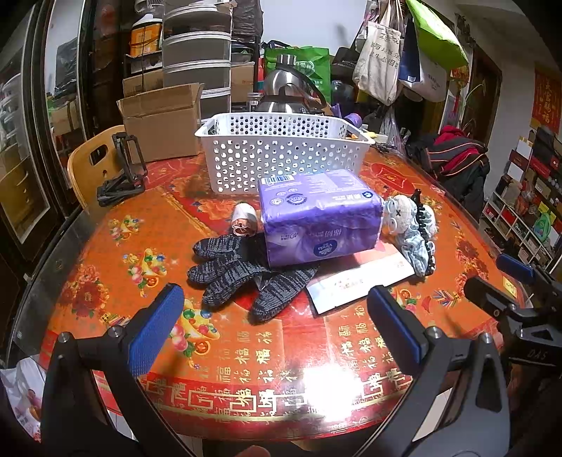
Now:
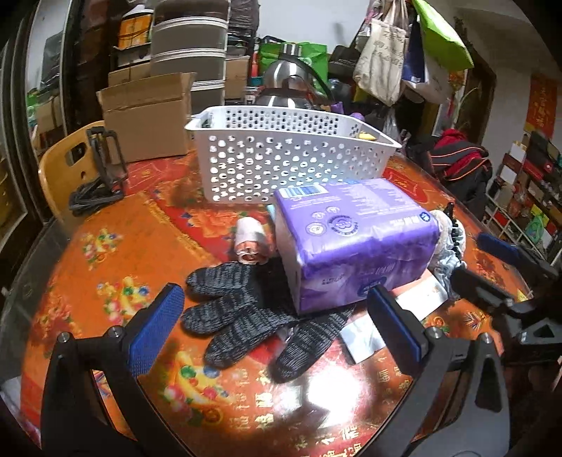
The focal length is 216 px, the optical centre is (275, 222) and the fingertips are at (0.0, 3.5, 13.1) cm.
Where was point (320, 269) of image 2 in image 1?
[277, 227]
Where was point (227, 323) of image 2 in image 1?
[220, 274]
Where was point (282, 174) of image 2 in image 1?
[284, 170]
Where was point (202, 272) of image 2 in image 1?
[206, 241]
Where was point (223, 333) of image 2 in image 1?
[216, 281]
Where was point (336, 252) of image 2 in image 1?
[288, 216]
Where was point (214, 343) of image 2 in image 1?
[209, 288]
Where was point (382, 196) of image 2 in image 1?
[336, 181]
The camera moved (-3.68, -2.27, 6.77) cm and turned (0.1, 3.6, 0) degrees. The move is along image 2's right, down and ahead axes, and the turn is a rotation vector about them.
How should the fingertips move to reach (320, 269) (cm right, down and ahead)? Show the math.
Same point in image 1: (277, 227)
Lens distortion: small
With the camera's turn undone = (277, 227) rotated by (-0.1, -3.6, 0) degrees = (263, 227)
Disparity in x = 263 - 320 = -57 px
Pixels from centre = 263 - 275 = -12 px
Depth = (focal length * move right - pixels from centre * move ahead) / disparity = (216 * (-3.68) - (-12) * 6.77) / (-57) = (-794.88 - (-81.24)) / (-57) = -713.64 / (-57) = 12.5 cm
Right of the camera = (x - centre x) * depth / focal length = (320 - 275) * 12.5 / 216 = 2.6 cm
Down from the camera = (y - centre y) * depth / focal length = (269 - 222) * 12.5 / 216 = 2.7 cm
From the fingertips = (right, down, depth) - fingertips = (2.6, 2.7, 12.5) - (0.0, 3.5, 13.1) = (2.6, -0.8, -0.6) cm
Between the fingers? maybe
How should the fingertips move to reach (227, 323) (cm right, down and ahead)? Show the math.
Same point in image 1: (220, 274)
Lens distortion: too large to triangulate
Estimated depth ≈ 15.8 cm
Right of the camera ≈ -3.9 cm
Down from the camera ≈ 8.2 cm
From the fingertips = (right, down, depth) - fingertips = (-3.9, 8.2, 15.8) - (0.0, 3.5, 13.1) = (-3.9, 4.7, 2.7) cm
Between the fingers? no
